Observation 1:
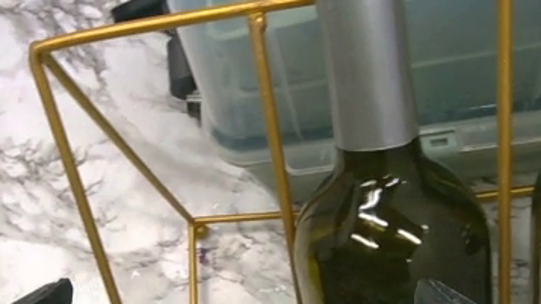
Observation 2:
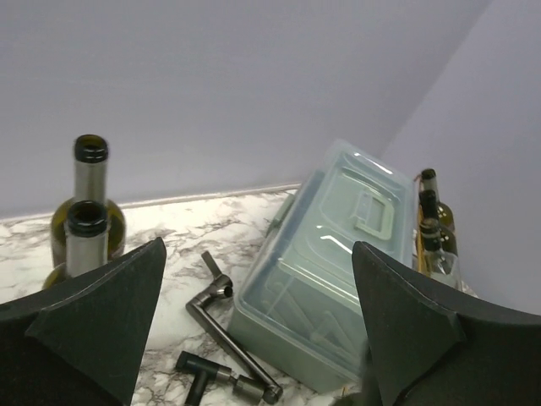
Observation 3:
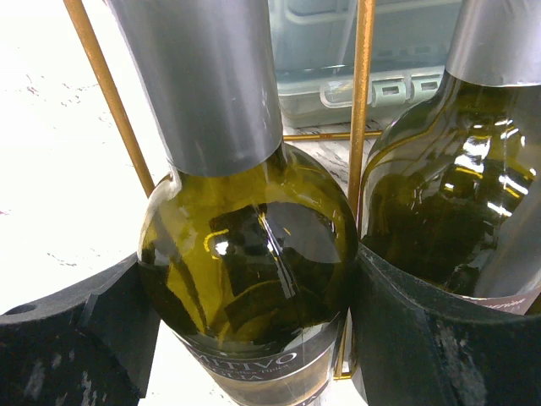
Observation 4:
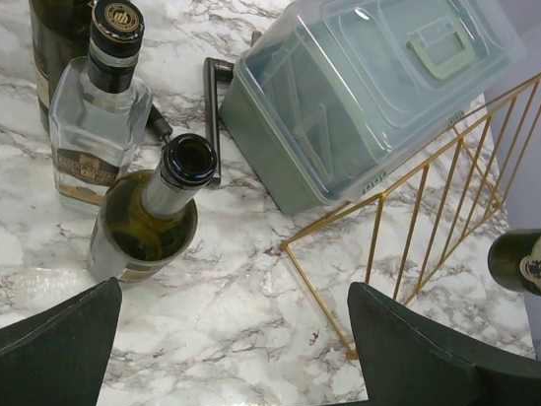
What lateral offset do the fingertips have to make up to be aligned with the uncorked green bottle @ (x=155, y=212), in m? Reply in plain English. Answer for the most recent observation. Approximately 0.05 m to the left.
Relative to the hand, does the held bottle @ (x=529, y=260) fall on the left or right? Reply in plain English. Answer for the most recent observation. The answer is right.
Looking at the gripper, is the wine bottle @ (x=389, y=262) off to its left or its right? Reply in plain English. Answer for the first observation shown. Should be right.
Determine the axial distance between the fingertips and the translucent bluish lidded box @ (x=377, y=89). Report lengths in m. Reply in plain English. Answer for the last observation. 0.30 m ahead.
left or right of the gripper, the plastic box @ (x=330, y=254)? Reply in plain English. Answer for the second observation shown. Going by the photo, right.
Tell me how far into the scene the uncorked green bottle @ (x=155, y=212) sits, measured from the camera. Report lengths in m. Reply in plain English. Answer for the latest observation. 0.25 m, roughly.
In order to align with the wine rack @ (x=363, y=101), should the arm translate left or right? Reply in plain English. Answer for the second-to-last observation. Easy: right.
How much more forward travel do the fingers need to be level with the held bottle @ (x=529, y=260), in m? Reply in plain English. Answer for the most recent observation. Something like 0.15 m.
